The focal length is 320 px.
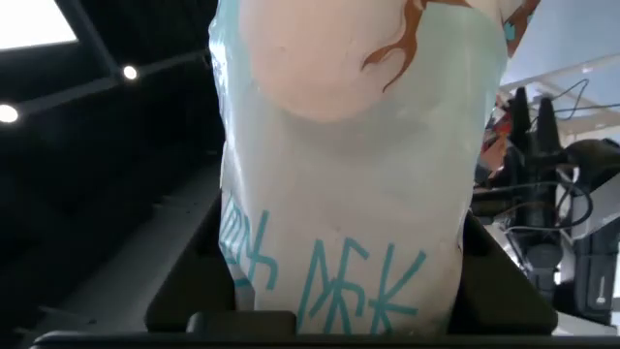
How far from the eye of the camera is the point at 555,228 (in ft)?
1.54

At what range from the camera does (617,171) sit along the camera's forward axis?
422 mm

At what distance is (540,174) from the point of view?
0.46 m

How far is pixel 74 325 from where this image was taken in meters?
2.16

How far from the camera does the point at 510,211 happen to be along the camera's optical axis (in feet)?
1.62

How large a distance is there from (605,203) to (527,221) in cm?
9.5

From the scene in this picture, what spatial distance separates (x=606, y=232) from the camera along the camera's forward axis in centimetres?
45.2

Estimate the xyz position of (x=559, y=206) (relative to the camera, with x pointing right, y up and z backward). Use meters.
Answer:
(0.372, -0.047, -0.465)

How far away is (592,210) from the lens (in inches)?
17.44

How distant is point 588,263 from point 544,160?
178mm

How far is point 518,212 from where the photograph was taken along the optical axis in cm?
49.1

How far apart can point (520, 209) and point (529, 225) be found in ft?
0.09

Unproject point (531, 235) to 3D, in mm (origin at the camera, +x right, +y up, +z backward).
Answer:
(352, -95, -495)

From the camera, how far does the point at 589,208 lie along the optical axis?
44.4cm

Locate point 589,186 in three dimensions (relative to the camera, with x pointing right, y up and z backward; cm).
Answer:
(39.3, -1.7, -43.9)
